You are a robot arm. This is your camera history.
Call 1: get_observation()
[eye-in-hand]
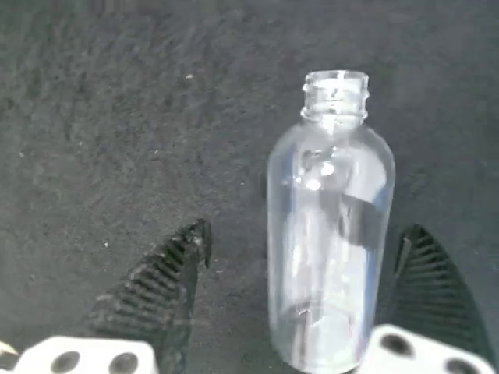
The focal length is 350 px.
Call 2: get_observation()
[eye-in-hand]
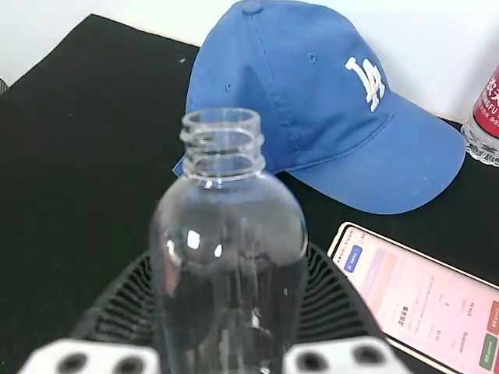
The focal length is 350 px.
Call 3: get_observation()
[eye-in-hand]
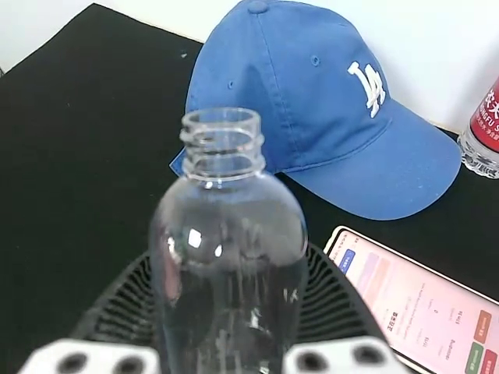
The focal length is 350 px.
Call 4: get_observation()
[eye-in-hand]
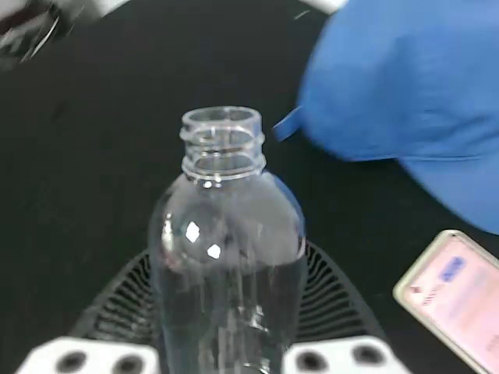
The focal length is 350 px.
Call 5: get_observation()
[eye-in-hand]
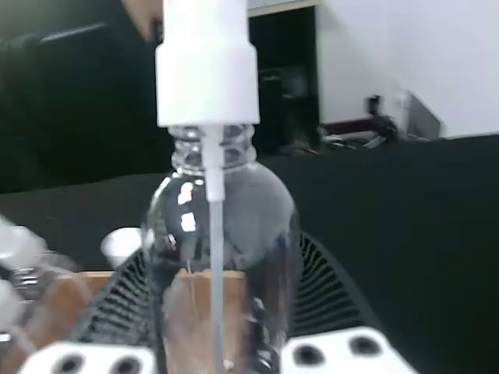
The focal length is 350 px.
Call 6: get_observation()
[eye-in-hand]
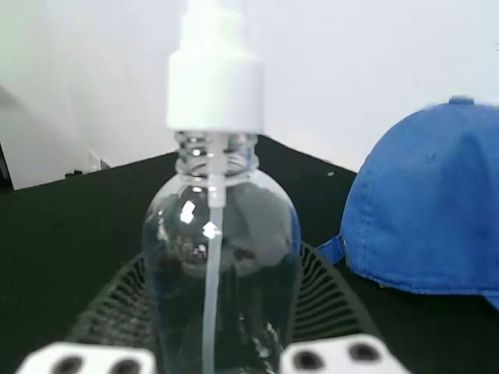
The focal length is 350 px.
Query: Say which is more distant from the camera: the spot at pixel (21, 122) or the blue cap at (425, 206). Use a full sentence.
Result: Of the spot at pixel (21, 122) and the blue cap at (425, 206), the camera is farther from the spot at pixel (21, 122).
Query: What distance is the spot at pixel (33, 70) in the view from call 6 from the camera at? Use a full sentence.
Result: The distance from the camera to the spot at pixel (33, 70) in the view from call 6 is 1.35 m.
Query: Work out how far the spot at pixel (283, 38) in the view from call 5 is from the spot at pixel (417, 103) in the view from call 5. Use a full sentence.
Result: In the real scene, the spot at pixel (283, 38) in the view from call 5 and the spot at pixel (417, 103) in the view from call 5 are separated by 0.65 m, point to point.
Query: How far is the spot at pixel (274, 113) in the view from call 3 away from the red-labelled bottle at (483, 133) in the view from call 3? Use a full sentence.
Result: Between the spot at pixel (274, 113) in the view from call 3 and the red-labelled bottle at (483, 133) in the view from call 3, the distance is 0.17 m.
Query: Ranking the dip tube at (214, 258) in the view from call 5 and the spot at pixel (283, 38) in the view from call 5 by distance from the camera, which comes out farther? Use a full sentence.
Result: From the camera's viewpoint, the farther of the dip tube at (214, 258) in the view from call 5 and the spot at pixel (283, 38) in the view from call 5 is the spot at pixel (283, 38) in the view from call 5.
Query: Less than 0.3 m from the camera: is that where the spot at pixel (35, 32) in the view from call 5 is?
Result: no
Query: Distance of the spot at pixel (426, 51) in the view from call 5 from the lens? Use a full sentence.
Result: The distance between the camera and the spot at pixel (426, 51) in the view from call 5 comes out to 1.12 m.
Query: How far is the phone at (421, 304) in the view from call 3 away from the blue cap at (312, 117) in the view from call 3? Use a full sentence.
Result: distance from the phone at (421, 304) in the view from call 3 to the blue cap at (312, 117) in the view from call 3 is roughly 0.16 m
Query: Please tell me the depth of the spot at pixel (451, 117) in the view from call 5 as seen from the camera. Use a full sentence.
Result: Relative to the camera, the spot at pixel (451, 117) in the view from call 5 sits at a depth of 1.02 m.
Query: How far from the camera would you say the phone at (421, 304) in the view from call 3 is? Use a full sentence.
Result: Along the camera's viewing axis, the phone at (421, 304) in the view from call 3 is 0.26 m out.
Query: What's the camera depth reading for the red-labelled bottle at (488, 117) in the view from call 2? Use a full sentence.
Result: Looking through the camera, the red-labelled bottle at (488, 117) in the view from call 2 is about 0.28 m away.
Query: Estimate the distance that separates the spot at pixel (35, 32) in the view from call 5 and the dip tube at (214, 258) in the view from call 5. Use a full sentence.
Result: Taking depth into account, the spot at pixel (35, 32) in the view from call 5 and the dip tube at (214, 258) in the view from call 5 are 0.68 m apart.
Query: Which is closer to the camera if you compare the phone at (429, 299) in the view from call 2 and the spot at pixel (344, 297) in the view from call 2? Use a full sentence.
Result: Of the phone at (429, 299) in the view from call 2 and the spot at pixel (344, 297) in the view from call 2, the camera is closer to the spot at pixel (344, 297) in the view from call 2.
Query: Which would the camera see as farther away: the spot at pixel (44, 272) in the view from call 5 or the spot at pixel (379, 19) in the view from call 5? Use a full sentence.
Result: Measured from the camera, the farther of the spot at pixel (44, 272) in the view from call 5 and the spot at pixel (379, 19) in the view from call 5 is the spot at pixel (379, 19) in the view from call 5.
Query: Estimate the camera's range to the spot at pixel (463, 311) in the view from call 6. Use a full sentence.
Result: Relative to the camera, the spot at pixel (463, 311) in the view from call 6 sits at a depth of 0.22 m.
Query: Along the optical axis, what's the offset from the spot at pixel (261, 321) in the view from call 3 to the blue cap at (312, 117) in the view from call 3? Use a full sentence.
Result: The blue cap at (312, 117) in the view from call 3 is more remote from the camera than the spot at pixel (261, 321) in the view from call 3 by 0.17 m.
